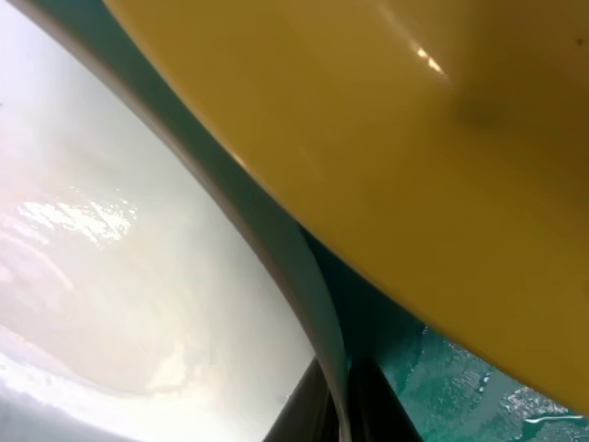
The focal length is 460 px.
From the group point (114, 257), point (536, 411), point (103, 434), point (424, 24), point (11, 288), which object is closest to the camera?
point (424, 24)

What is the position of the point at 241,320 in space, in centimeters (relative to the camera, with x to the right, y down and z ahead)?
(-1.2, 2.4, 11.2)

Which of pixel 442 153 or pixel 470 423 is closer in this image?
pixel 442 153

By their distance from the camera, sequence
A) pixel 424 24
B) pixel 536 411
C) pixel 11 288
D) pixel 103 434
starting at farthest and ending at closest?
1. pixel 103 434
2. pixel 11 288
3. pixel 536 411
4. pixel 424 24

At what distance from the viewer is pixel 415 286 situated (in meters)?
0.073

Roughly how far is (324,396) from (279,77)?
5.2 cm

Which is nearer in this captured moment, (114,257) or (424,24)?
(424,24)

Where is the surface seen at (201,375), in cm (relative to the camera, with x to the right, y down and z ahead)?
(-2.6, 4.3, 13.1)

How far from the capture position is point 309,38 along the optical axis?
7.1 cm

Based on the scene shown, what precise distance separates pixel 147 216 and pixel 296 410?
0.057m

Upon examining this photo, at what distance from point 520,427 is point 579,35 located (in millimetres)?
81

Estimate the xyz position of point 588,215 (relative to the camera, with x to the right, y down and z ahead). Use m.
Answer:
(0.047, -0.001, 0.068)

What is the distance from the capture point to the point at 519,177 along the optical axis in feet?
0.228

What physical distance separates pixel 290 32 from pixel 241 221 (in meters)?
0.033

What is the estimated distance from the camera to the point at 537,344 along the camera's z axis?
71 mm

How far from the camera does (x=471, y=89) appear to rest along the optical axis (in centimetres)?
6.6

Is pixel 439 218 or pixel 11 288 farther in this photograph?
pixel 11 288

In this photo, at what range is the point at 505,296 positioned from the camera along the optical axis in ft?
0.236

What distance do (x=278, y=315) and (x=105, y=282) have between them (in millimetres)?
50

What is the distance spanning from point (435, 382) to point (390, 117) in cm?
6.0

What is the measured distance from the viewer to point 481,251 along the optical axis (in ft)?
0.238

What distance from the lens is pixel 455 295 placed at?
0.072 meters

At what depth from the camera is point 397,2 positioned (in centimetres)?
6.3
